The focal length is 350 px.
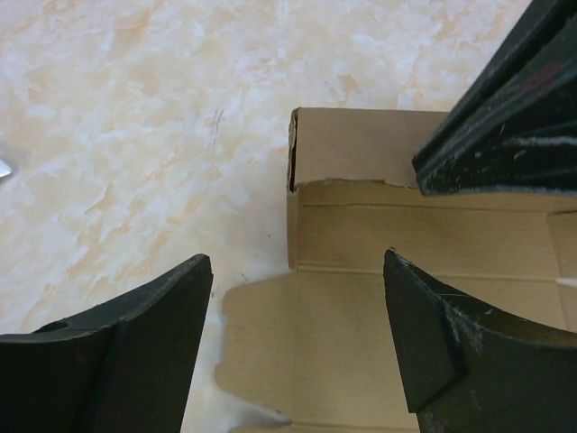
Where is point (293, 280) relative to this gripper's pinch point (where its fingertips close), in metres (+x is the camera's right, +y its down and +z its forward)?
(-0.001, 0.023, 0.087)

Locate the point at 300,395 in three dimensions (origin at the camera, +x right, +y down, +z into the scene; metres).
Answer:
(0.005, 0.107, 0.210)

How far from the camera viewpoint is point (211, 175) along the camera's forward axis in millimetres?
267

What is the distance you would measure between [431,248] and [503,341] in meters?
0.189

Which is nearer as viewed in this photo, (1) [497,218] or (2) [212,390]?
(2) [212,390]

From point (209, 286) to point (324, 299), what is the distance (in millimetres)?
102

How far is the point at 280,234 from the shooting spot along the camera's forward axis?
24.8cm

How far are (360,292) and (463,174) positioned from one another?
124 millimetres

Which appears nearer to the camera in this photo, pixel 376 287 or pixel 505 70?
pixel 505 70

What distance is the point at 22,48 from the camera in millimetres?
320

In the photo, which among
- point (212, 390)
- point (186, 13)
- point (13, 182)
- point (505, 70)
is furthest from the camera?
point (186, 13)

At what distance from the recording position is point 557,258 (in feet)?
0.777

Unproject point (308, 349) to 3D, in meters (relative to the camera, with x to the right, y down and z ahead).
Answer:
(0.010, 0.083, 0.219)

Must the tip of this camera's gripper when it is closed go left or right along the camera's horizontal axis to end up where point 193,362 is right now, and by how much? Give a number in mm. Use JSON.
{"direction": "left", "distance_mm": 37}

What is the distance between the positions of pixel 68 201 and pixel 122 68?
13.0cm

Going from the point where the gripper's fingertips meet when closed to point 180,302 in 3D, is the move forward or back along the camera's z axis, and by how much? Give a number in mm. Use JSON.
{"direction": "back", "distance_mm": 39}

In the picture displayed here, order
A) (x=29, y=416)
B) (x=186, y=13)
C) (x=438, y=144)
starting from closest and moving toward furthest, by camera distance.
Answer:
(x=29, y=416)
(x=438, y=144)
(x=186, y=13)

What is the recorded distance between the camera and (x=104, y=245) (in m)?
0.248

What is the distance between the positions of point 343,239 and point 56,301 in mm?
199

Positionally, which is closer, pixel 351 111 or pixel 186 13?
pixel 351 111

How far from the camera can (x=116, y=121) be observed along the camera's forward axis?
287 millimetres

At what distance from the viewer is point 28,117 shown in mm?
291

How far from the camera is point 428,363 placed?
96mm

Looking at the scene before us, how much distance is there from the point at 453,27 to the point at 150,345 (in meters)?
0.357

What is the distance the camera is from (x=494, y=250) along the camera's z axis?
24.0 cm

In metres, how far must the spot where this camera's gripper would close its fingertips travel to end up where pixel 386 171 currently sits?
0.056

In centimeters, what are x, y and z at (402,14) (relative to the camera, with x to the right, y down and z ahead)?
(10.1, -18.7, 32.4)
